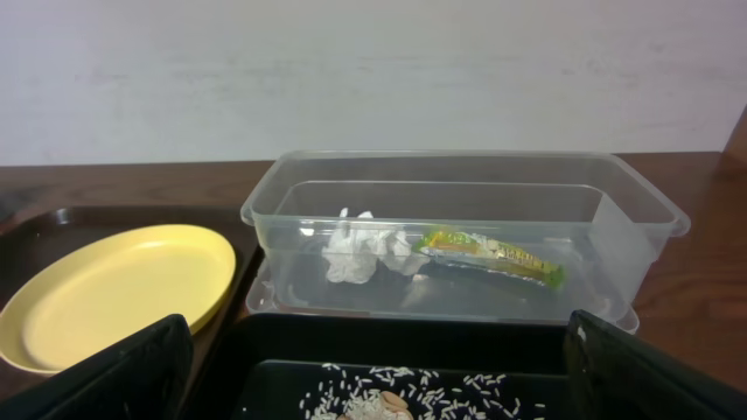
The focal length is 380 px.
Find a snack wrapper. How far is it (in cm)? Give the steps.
Position in the image: (455, 249)
Opposite edges: (487, 270), (493, 239)
Span in the image = √((493 - 487)² + (270 - 239)²) = 32 px
Actual span ≈ 2.5 cm
Distance = focal length · actual span / span in the image = 380 · 2.5 / 32 = 29.7 cm
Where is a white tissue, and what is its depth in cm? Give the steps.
Position in the image: (356, 246)
Opposite edges: (322, 251), (427, 256)
Span in the image = √((427 - 322)² + (256 - 251)²) = 105 px
Actual span ≈ 8.0 cm
Distance = focal length · actual span / span in the image = 380 · 8.0 / 105 = 29.0 cm
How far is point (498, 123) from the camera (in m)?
0.581
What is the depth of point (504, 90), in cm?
55.6
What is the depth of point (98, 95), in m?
0.574
